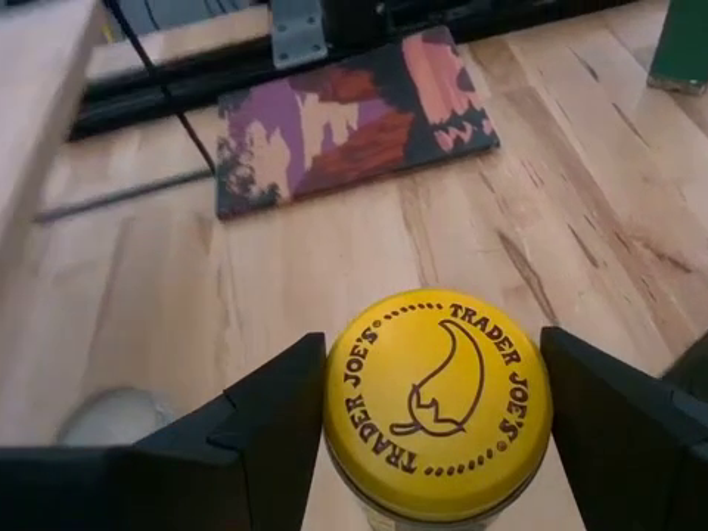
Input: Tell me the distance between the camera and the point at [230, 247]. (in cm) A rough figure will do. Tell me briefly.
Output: The camera is 35 centimetres from the point at [230, 247].
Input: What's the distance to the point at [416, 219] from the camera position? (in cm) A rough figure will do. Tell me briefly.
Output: 33 centimetres from the camera.
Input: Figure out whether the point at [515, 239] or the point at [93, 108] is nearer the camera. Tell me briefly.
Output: The point at [515, 239] is nearer.
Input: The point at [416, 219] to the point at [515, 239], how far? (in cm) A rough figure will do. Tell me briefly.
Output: Just about 7 centimetres.
